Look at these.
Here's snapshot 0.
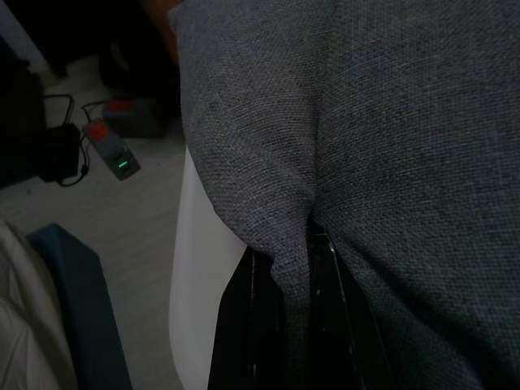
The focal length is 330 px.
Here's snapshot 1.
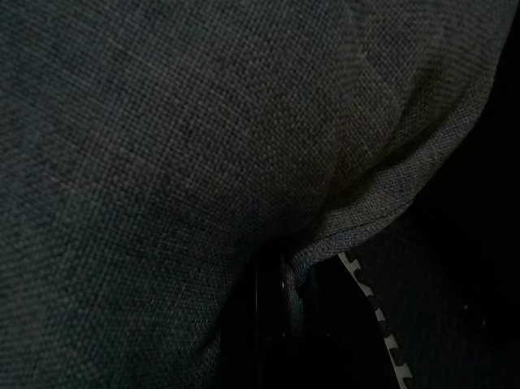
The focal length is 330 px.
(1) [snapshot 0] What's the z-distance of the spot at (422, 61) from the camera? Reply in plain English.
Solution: Depth: 9 cm.
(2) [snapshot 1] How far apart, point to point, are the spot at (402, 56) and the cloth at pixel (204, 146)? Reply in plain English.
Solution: That's roughly 4 cm.
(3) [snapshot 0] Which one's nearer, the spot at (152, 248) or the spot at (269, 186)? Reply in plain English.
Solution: It looks like the spot at (269, 186) is nearer.
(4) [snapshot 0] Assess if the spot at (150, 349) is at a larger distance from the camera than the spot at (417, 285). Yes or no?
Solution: Yes
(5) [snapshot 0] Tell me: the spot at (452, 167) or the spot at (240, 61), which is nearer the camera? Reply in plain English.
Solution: Pretty sure it's the spot at (452, 167).
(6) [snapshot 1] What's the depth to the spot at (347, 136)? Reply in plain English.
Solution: 6 cm from the camera.
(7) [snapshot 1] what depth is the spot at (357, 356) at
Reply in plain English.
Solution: Close to 6 cm.
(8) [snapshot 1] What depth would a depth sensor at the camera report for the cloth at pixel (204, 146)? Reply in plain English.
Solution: 5 cm from the camera.
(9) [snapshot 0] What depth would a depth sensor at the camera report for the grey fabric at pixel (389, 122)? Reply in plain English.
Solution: Roughly 9 cm from the viewpoint.
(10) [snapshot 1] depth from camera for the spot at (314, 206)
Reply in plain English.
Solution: Roughly 7 cm from the viewpoint.
